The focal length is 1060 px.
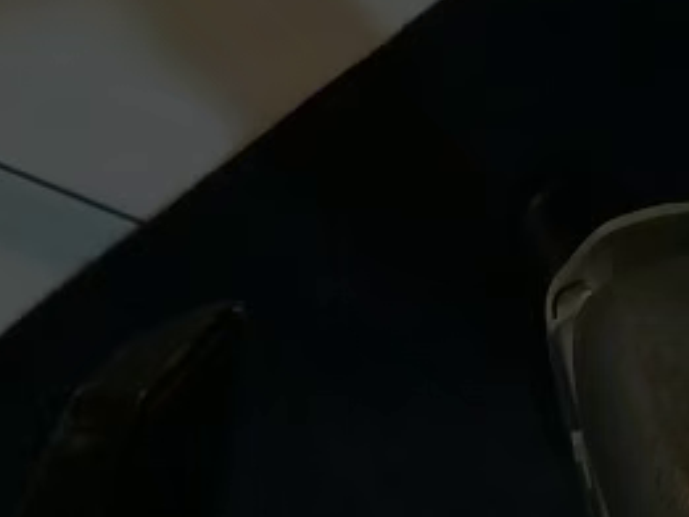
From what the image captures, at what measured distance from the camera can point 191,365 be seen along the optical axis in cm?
9.7

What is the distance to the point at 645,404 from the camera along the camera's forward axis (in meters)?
0.148

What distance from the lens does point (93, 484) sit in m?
0.078

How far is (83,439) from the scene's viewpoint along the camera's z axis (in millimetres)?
83

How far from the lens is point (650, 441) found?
0.141 metres

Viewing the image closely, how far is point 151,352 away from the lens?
0.322 ft
